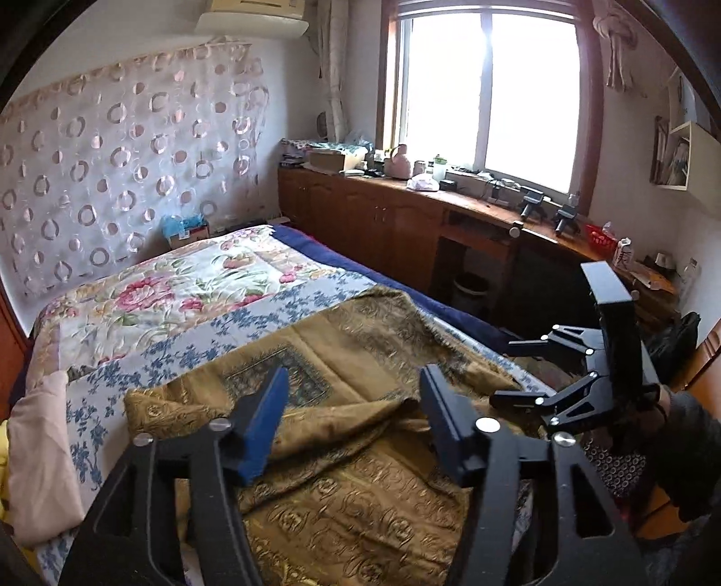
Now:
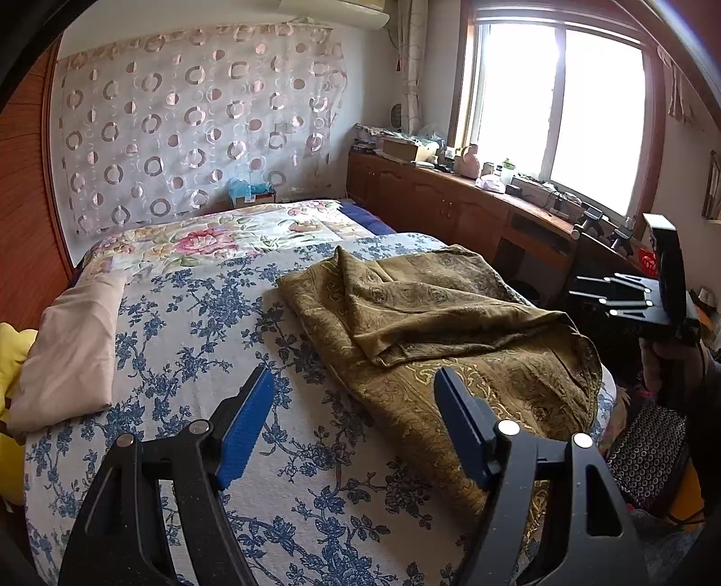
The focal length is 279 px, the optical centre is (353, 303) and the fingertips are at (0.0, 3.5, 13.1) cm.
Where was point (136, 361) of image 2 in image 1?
[93, 474]
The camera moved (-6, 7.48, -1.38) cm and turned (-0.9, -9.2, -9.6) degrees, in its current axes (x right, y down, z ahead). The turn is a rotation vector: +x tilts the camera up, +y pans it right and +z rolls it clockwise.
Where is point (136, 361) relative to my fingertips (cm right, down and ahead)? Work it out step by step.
In image 1: (93, 474)
Lens distortion: too large to triangulate
Depth by eye ≈ 20.9 cm
Right of the camera ≈ -21.5 cm
Down from the camera ≈ 5.8 cm
From the fingertips = (right, down, depth) − fingertips = (-21.5, 5.8, 20.9) − (0.0, 3.5, 13.1) = (-21.5, 2.3, 7.8) cm
Between the fingers? no
